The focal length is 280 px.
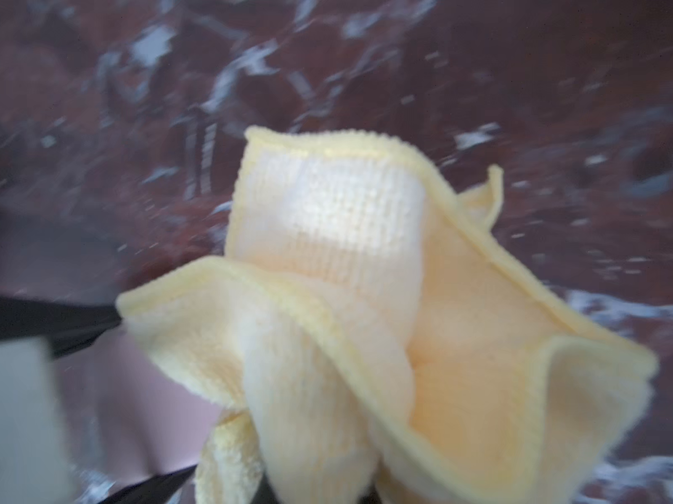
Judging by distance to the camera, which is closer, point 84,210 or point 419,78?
point 419,78

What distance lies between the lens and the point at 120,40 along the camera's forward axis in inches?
5.20

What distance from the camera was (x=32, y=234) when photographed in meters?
0.154

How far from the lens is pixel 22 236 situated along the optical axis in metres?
0.155

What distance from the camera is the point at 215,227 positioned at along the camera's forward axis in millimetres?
147

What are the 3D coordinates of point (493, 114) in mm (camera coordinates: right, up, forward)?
(68, 56, 130)

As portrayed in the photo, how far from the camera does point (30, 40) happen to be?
134 mm

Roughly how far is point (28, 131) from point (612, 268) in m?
0.304

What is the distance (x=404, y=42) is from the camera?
0.127 meters

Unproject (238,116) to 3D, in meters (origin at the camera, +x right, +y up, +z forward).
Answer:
(-0.049, 0.062, 0.136)

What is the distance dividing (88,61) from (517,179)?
21.6 cm

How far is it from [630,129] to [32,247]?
0.310 metres

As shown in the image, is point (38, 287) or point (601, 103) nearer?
point (601, 103)

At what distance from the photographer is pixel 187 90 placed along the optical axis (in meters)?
0.135

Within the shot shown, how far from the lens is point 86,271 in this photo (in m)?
0.156

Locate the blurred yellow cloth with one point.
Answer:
[355,305]

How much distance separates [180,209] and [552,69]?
0.182 m

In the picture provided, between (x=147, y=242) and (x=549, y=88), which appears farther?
(x=147, y=242)
